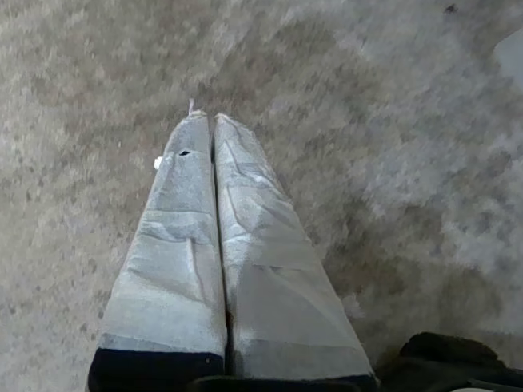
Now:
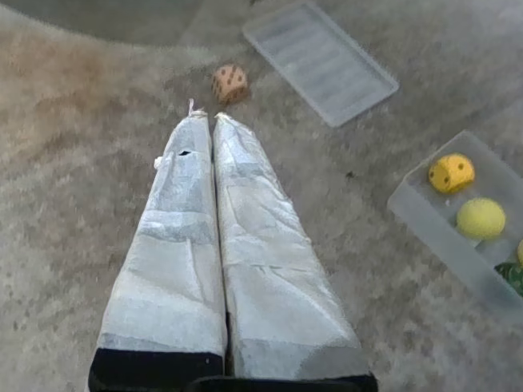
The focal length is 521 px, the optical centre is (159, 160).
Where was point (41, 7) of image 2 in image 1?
out of view
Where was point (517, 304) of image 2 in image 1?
out of view
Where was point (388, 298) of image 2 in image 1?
[469, 173]
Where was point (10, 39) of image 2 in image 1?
out of view
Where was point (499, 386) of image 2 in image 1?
out of view
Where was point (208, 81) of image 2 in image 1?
out of view
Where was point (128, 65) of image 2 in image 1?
out of view
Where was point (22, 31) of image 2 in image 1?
out of view
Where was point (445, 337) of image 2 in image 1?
out of view
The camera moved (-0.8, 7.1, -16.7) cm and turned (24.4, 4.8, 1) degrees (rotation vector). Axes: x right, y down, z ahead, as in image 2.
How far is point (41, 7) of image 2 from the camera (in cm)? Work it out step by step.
In image 1: out of view, so can't triangulate
Estimated depth ≈ 98.9 cm
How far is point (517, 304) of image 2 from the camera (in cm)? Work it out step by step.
In image 1: out of view, so can't triangulate
Estimated depth ≈ 75.8 cm
